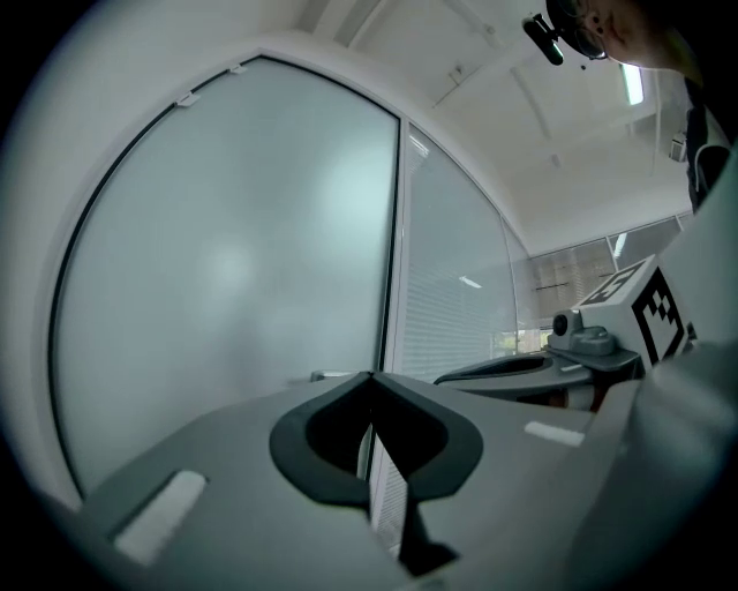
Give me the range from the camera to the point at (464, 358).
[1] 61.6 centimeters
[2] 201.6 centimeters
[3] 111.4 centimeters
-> 1
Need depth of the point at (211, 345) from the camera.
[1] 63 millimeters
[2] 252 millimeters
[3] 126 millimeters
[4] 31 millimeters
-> 2
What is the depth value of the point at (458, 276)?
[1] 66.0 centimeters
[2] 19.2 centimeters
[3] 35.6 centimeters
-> 1
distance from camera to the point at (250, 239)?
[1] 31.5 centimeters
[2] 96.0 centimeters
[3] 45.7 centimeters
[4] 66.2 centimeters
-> 1
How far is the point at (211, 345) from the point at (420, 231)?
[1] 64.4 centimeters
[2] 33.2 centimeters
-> 1
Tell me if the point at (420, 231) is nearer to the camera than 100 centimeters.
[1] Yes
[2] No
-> 1
